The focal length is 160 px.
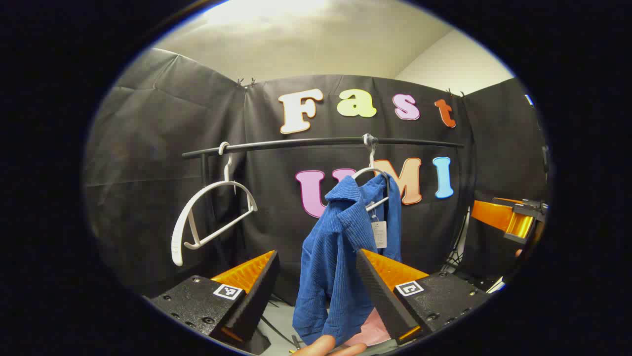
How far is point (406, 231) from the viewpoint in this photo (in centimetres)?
73.3

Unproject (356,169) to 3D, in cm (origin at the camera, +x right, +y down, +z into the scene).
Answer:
(21.4, -7.1, 81.0)

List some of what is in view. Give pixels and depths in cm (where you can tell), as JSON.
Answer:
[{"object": "paper tag", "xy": [378, 233], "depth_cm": 39.9}, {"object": "blue corduroy jacket", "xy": [340, 257], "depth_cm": 19.6}, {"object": "black rail", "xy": [321, 142], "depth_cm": 33.1}, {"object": "white hanger", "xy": [371, 174]}]

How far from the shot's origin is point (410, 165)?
775 millimetres

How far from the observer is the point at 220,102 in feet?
2.247

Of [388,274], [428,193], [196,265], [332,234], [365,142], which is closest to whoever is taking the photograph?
[388,274]

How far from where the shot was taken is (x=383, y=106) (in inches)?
31.99

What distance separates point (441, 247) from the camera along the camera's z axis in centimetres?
62.9

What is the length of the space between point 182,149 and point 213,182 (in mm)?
251

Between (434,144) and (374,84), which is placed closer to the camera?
(434,144)

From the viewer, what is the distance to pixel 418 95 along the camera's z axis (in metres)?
0.812

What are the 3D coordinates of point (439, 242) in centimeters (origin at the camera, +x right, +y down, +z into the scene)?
(71.6, 40.5, 64.4)

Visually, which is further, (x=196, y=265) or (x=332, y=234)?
(x=196, y=265)

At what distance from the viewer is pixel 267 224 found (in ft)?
2.627

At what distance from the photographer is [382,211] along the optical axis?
0.423m

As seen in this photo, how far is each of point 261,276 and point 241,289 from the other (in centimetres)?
2.7

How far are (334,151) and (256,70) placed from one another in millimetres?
995

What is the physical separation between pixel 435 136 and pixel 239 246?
144.4 centimetres
